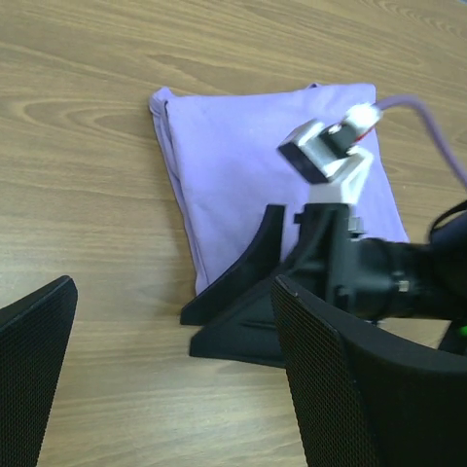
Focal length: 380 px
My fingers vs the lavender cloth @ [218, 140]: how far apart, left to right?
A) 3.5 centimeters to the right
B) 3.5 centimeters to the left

A

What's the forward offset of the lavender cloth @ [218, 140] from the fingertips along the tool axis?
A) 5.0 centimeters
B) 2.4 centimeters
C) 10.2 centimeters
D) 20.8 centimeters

D

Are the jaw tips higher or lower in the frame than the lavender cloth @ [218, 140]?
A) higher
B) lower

B

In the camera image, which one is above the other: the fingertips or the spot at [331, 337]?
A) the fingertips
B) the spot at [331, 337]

A

